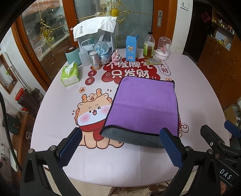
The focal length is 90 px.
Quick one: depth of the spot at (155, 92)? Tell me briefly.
40.9 centimetres from the camera.

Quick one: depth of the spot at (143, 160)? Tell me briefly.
26.0 centimetres, roughly.

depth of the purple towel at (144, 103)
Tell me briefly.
It's 37.8 centimetres away.

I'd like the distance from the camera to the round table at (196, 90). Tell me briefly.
Roughly 41.5 centimetres.

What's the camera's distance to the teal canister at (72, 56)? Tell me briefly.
Roughly 50.0 centimetres from the viewpoint.

